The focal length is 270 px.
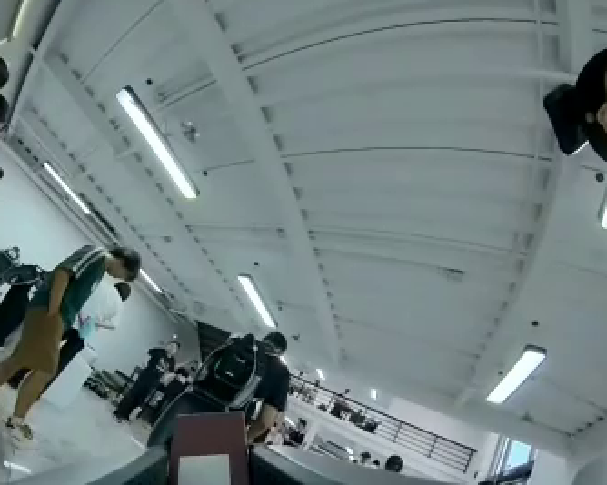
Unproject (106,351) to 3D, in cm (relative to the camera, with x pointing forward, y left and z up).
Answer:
(388.0, 359.5, -194.8)

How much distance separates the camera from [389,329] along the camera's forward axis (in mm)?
3415

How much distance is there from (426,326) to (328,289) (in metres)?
1.19

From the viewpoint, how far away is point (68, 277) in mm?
1216

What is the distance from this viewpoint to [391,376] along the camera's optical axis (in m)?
4.05

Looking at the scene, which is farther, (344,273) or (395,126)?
(344,273)

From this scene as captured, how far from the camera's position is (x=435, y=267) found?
2.49 meters

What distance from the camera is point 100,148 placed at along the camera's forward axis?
3.03m

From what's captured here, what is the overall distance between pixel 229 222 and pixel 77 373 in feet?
8.33

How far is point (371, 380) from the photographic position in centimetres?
407.6

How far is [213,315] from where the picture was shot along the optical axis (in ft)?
15.31

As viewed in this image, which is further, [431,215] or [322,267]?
[322,267]

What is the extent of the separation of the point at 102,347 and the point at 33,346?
377.4 centimetres

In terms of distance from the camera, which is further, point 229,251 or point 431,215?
point 229,251

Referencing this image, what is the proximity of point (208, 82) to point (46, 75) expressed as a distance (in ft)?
7.74

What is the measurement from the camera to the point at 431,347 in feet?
10.66

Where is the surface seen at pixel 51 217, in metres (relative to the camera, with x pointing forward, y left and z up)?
(3.866, 4.651, 0.790)

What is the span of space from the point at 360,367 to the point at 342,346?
1.576 ft

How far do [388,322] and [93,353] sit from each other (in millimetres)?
4947

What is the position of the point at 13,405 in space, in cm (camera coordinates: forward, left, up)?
(108.8, 225.1, -123.4)

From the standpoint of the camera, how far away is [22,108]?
2580mm
